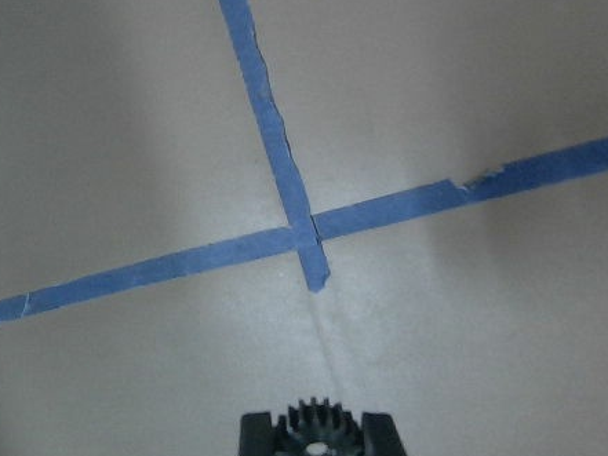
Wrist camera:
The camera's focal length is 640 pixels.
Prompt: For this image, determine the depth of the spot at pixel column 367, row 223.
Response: I'd estimate 23 cm.

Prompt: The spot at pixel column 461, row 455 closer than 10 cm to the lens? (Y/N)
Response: N.

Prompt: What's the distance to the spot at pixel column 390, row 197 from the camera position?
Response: I'd estimate 22 cm.

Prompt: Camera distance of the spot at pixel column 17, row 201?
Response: Maybe 27 cm.

